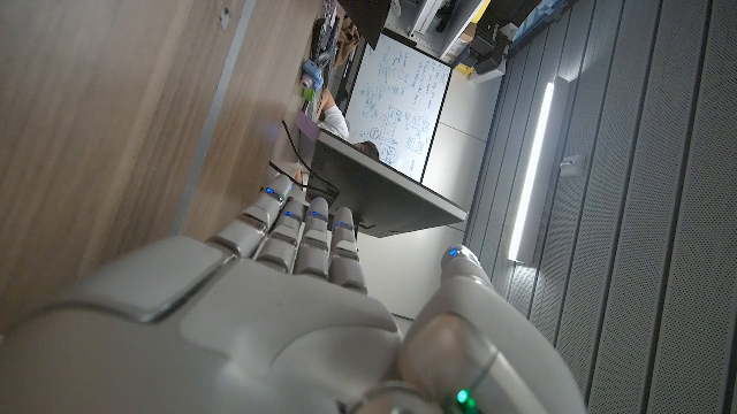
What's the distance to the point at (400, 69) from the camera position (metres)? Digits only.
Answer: 2.14
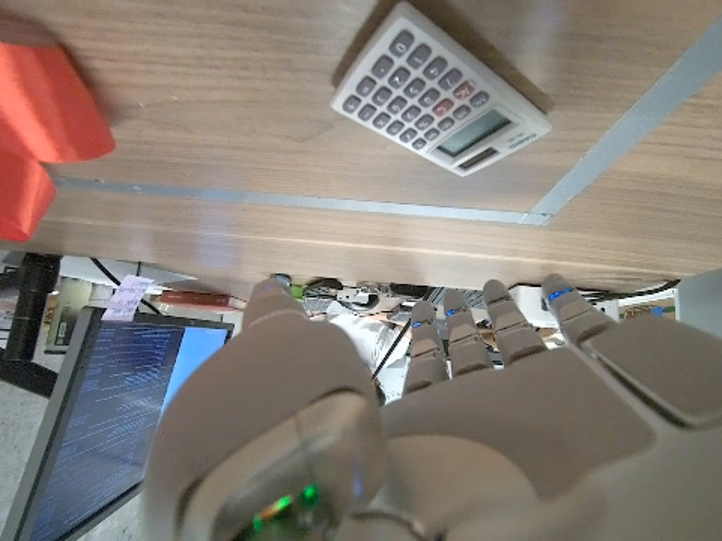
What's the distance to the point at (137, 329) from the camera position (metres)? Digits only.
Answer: 0.67
